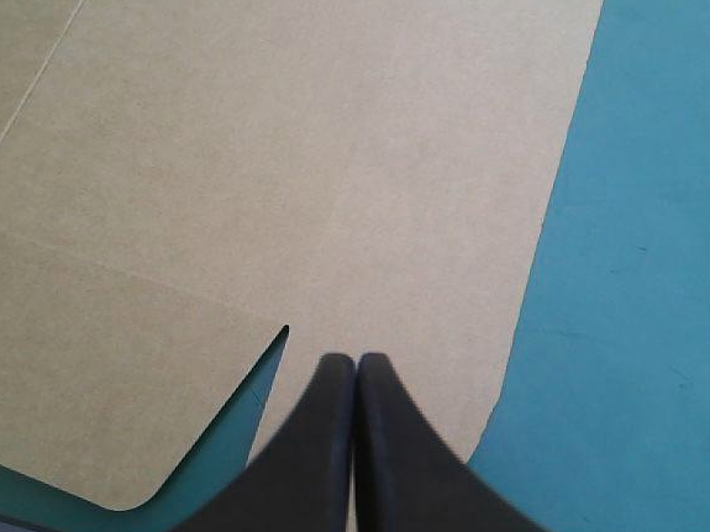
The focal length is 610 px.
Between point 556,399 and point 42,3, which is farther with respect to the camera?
point 42,3

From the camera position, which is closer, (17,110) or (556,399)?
(556,399)

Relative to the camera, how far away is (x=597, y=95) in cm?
32.1

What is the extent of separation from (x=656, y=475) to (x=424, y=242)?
143mm

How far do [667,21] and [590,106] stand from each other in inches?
2.71

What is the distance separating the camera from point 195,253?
0.306 meters

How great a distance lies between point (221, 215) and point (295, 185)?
41mm

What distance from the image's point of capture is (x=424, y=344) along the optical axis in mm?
289

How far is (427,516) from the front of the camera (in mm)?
70

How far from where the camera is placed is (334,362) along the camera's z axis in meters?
0.114

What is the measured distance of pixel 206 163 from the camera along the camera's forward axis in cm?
32.1

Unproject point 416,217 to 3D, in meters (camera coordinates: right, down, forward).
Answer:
(0.031, -0.024, 0.307)

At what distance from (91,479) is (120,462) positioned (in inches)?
0.55

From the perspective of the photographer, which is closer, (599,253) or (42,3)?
(599,253)

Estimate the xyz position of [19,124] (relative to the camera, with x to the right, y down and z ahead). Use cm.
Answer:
(-18.4, -7.8, 33.2)

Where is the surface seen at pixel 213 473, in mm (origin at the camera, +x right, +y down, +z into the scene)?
(-63, 92, 278)

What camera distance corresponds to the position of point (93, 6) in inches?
13.84

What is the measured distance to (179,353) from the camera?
0.959 feet

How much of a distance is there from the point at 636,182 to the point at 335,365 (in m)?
0.251

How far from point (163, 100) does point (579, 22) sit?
0.764 ft

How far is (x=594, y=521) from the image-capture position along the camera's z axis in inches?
10.47
